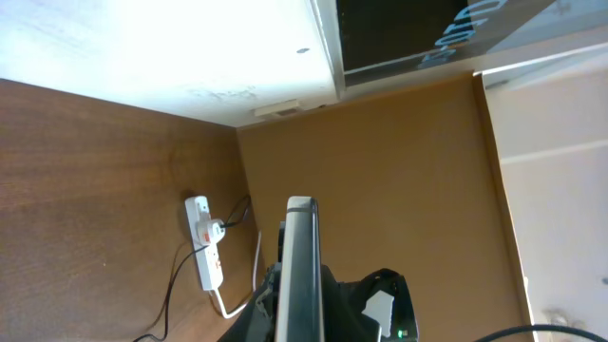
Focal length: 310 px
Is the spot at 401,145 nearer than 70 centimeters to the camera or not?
no

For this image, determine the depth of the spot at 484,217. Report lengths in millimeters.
944 millimeters

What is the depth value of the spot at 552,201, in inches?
75.3 inches

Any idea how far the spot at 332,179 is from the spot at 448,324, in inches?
23.0 inches

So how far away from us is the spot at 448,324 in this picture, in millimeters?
964 millimeters

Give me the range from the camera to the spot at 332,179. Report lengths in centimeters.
102.0 centimeters

